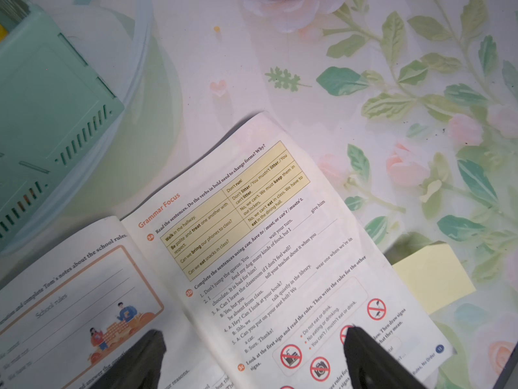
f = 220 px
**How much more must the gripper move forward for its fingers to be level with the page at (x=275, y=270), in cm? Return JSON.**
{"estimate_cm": 8.1}

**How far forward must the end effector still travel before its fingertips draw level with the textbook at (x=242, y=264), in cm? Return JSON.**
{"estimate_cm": 8.3}

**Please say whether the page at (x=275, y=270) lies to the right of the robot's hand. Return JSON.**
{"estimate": true}

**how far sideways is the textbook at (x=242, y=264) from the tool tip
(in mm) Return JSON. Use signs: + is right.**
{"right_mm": -12}

